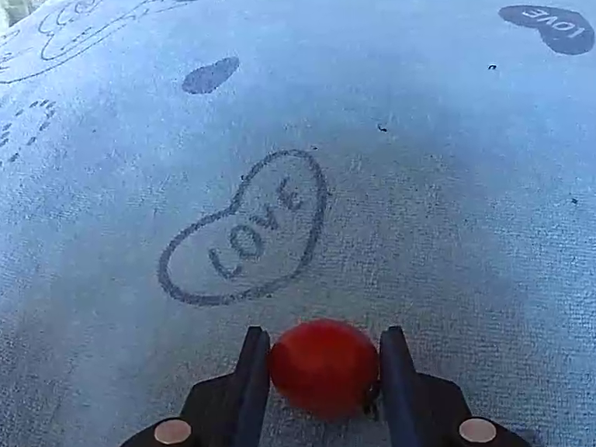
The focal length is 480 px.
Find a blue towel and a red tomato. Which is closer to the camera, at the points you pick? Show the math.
Blue towel: at (513, 161), depth ≈ 18.6 cm
Red tomato: at (323, 364), depth ≈ 11.5 cm
Compare the depths: 11.5 < 18.6
Answer: red tomato
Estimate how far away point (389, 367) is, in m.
0.11
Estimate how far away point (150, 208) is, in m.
0.20
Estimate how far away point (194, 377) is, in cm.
14.2
